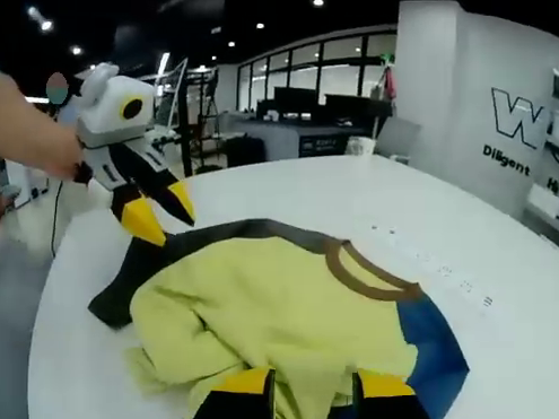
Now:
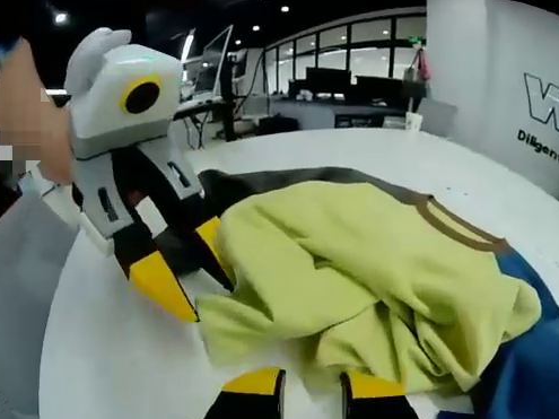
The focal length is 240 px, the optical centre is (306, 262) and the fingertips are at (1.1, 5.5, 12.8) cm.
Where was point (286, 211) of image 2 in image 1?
[183, 287]
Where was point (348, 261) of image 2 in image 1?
[222, 328]
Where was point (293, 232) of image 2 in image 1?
[190, 299]
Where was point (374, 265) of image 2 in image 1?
[243, 330]
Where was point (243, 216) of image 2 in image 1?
[144, 298]
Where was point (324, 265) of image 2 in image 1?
[208, 330]
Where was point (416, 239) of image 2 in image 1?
[310, 294]
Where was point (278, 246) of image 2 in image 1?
[167, 319]
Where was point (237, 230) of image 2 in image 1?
[138, 311]
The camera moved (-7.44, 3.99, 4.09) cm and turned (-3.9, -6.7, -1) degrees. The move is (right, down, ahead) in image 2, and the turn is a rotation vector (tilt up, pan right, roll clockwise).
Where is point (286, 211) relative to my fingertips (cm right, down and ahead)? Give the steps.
In image 1: (183, 287)
Lens distortion: too large to triangulate
Estimated depth ≈ 16.0 cm
Right of the camera = (x − centre x) × depth ÷ focal length = (286 − 306) × 16.0 ÷ 240 = -1.3 cm
Down from the camera = (y − centre y) × depth ÷ focal length = (211 − 262) × 16.0 ÷ 240 = -3.4 cm
Offset = (right, down, depth) − fingertips = (-1.3, -3.4, 16.0) − (1.1, 5.5, 12.8) = (-2.4, -8.9, 3.2) cm
Is that point where the fingertips would close? no
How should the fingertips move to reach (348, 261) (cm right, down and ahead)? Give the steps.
In image 1: (222, 328)
Lens distortion: too large to triangulate
Estimated depth ≈ 14.6 cm
Right of the camera = (x − centre x) × depth ÷ focal length = (348 − 306) × 14.6 ÷ 240 = 2.6 cm
Down from the camera = (y − centre y) × depth ÷ focal length = (261 − 262) × 14.6 ÷ 240 = -0.1 cm
Offset = (right, down, depth) − fingertips = (2.6, -0.1, 14.6) − (1.1, 5.5, 12.8) = (1.5, -5.6, 1.8) cm
Is that point where the fingertips would close? no
